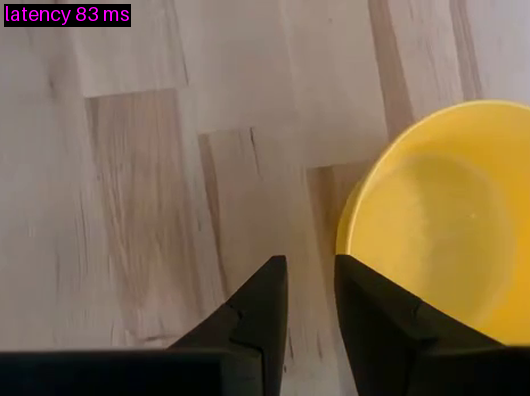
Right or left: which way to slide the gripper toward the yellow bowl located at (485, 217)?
right
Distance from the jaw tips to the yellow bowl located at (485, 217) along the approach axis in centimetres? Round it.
8
